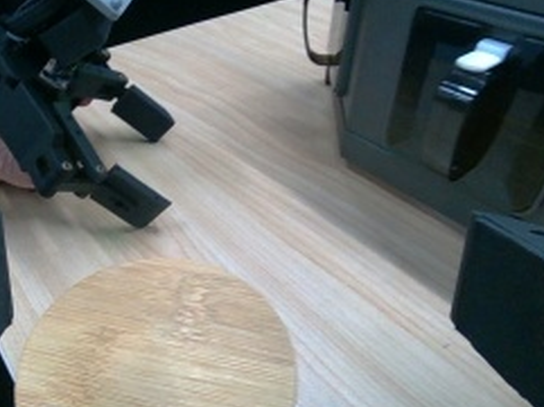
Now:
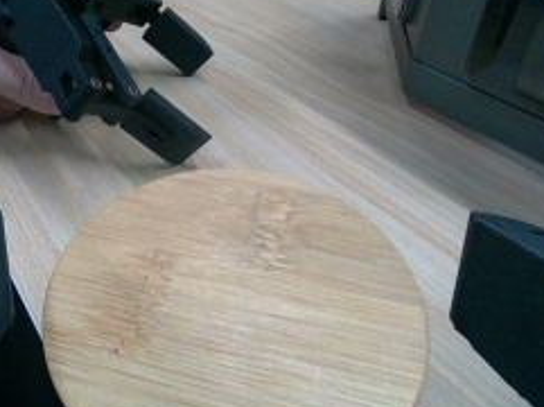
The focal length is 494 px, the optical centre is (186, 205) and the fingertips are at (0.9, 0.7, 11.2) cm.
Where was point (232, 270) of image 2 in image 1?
[158, 342]
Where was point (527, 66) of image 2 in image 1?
[427, 144]
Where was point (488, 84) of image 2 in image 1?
[404, 154]
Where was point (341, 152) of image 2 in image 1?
[286, 213]
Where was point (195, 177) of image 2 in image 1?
[135, 265]
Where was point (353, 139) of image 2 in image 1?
[297, 200]
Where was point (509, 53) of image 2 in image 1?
[417, 130]
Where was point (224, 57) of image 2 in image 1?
[186, 123]
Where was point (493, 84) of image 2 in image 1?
[408, 155]
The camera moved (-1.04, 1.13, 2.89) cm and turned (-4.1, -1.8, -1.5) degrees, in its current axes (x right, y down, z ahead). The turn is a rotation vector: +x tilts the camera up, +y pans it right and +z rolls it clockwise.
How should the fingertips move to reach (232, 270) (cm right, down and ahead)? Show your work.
Same point in image 1: (158, 342)
Lens distortion: small
Corrected for the turn = (158, 342) rotated by (4.1, 1.8, 1.5) degrees = (171, 304)
Shift in x = 171 − 232 = -61 px
Pixels from centre = 171 − 186 = -15 px
Depth = (focal length × move right − pixels from centre × move ahead) ÷ shift = (494 × (-1.04) − (-15) × 2.89) ÷ (-61) = (-513.76 − (-43.35)) ÷ (-61) = -470.41 ÷ (-61) = 7.7 cm
Right of the camera = (x − centre x) × depth ÷ focal length = (232 − 186) × 7.7 ÷ 494 = 0.7 cm
Down from the camera = (y − centre y) × depth ÷ focal length = (270 − 205) × 7.7 ÷ 494 = 1.0 cm
From the fingertips = (right, down, depth) − fingertips = (0.7, 1.0, 7.7) − (0.9, 0.7, 11.2) = (-0.2, 0.3, -3.5) cm
Between the fingers? maybe
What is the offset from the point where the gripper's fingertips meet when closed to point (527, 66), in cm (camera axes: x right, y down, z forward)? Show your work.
Same point in image 1: (427, 144)
Lens distortion: small
Corrected for the turn = (427, 144) rotated by (4.1, 1.8, 1.5) degrees = (451, 113)
Shift in x = 451 − 527 = -76 px
Pixels from centre = 451 − 186 = 265 px
Depth = (focal length × move right − pixels from centre × move ahead) ÷ shift = (494 × (-1.04) − 265 × 2.89) ÷ (-76) = (-513.76 − 765.85) ÷ (-76) = -1279.61 ÷ (-76) = 16.8 cm
Right of the camera = (x − centre x) × depth ÷ focal length = (527 − 186) × 16.8 ÷ 494 = 11.6 cm
Down from the camera = (y − centre y) × depth ÷ focal length = (66 − 205) × 16.8 ÷ 494 = -4.7 cm
From the fingertips = (right, down, depth) − fingertips = (11.6, -4.7, 16.8) − (0.9, 0.7, 11.2) = (10.7, -5.4, 5.6) cm
Between the fingers? no
